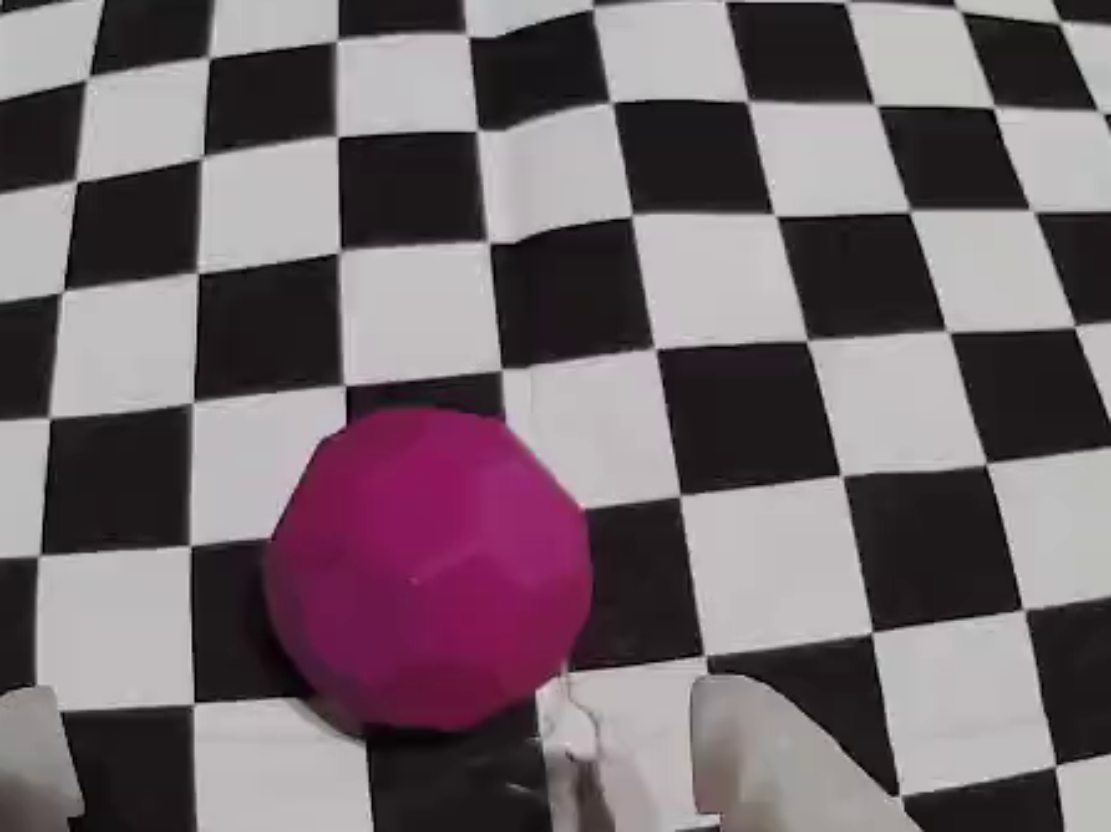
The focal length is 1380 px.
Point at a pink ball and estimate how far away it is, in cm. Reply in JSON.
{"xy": [429, 564], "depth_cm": 12.7}
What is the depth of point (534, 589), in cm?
13.1
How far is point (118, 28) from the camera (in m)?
0.199
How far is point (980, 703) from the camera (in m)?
0.154
